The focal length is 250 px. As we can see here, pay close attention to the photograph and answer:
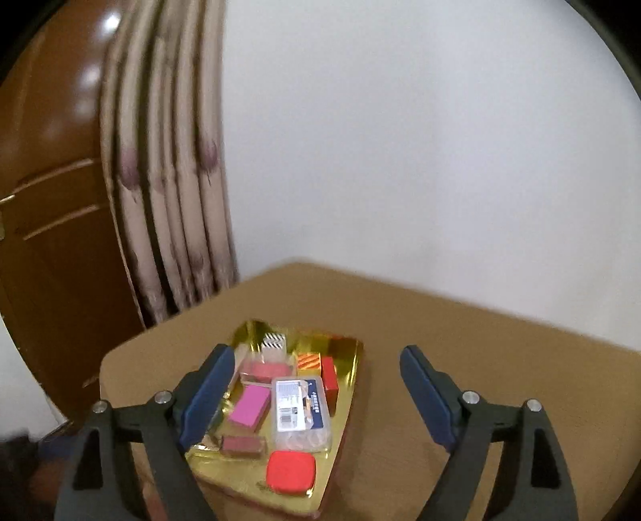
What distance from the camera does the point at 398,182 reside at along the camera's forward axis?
547mm

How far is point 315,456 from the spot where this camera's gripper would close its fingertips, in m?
0.142

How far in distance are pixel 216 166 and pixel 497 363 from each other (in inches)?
38.18

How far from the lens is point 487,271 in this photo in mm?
482

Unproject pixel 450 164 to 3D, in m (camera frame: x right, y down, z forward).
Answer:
(0.306, -0.249, 0.445)

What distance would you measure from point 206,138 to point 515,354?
1.044m

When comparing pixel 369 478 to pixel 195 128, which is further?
pixel 195 128

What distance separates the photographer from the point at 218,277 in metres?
0.940

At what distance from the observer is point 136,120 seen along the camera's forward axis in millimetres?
514

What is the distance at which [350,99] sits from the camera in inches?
20.21

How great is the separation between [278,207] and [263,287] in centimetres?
39.9

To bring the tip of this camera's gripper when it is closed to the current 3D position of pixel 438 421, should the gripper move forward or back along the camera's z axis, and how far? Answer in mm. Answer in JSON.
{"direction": "back", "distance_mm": 63}

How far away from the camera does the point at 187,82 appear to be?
0.560m

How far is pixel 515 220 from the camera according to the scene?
394mm

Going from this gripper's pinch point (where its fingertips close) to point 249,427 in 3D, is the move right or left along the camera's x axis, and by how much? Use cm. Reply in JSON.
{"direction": "left", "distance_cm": 6.2}

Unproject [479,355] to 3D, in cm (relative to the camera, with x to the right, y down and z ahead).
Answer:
(27.1, 12.9, 31.9)

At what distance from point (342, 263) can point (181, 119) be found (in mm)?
729

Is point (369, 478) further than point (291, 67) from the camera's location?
No

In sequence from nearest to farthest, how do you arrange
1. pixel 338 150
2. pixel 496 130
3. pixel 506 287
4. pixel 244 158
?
pixel 496 130, pixel 506 287, pixel 338 150, pixel 244 158

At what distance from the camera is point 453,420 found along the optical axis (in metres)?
0.059

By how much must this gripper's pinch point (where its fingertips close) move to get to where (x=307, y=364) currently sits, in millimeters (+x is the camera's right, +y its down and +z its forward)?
(-8, 68, 149)

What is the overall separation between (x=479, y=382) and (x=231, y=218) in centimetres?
98.8

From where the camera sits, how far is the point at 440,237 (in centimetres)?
53.3

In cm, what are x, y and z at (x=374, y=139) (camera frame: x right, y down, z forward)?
(15.3, -33.9, 53.4)

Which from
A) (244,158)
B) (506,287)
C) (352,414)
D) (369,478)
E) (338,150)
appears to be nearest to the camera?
(369,478)

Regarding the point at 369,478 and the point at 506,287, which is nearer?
the point at 369,478

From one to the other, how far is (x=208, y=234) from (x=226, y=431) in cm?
80.4
